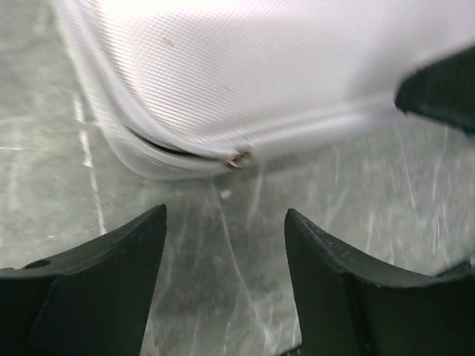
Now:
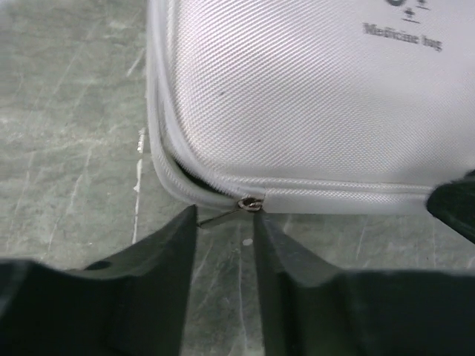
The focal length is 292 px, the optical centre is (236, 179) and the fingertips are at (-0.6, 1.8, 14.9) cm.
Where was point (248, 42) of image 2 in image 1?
out of view
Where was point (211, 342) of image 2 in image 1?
[213, 303]
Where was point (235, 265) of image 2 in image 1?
[219, 221]
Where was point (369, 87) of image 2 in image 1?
out of view
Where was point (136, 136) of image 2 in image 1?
[70, 104]
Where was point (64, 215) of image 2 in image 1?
[8, 213]
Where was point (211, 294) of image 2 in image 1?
[201, 257]
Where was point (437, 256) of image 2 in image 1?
[408, 166]
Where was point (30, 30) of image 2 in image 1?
out of view
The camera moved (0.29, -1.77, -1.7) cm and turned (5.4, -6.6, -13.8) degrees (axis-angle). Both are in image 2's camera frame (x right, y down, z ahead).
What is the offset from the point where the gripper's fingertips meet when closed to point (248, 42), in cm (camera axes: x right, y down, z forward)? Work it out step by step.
Match in image 1: out of view, so can't triangulate
Estimated depth ≈ 13.0 cm
Right of the camera = (x - centre x) × depth / focal length = (248 - 236) × 13.0 / 292 = 0.5 cm
Down from the camera = (y - centre y) × depth / focal length = (42 - 179) × 13.0 / 292 = -6.1 cm
From the fingertips = (right, down, depth) - fingertips = (0.5, -6.1, 13.0) - (-0.6, 1.8, 14.9) = (1.1, -7.9, -1.9) cm
Between the fingers? no
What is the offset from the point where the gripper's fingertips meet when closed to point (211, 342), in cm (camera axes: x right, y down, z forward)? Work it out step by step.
Match in image 1: (213, 303)
Lens distortion: small
Without the rotation = (213, 303) rotated by (-5.4, 6.6, 13.8) degrees = (213, 330)
Disparity in y = 330 - 342 = -12 px
Pixels from centre = 330 - 179 = 151 px
Depth = (focal length × move down - pixels from centre × move ahead) / disparity = (292 × (-1.77) - 151 × (-1.7)) / (-12) = (-516.84 - (-256.7)) / (-12) = -260.14 / (-12) = 21.7 cm
Right of the camera = (x - centre x) × depth / focal length = (211 - 236) × 21.7 / 292 = -1.9 cm
Down from the camera = (y - centre y) × depth / focal length = (342 - 179) × 21.7 / 292 = 12.1 cm
From the fingertips = (right, down, depth) - fingertips = (-1.9, 12.1, 21.7) - (-0.6, 1.8, 14.9) = (-1.3, 10.3, 6.8) cm
Between the fingers? no
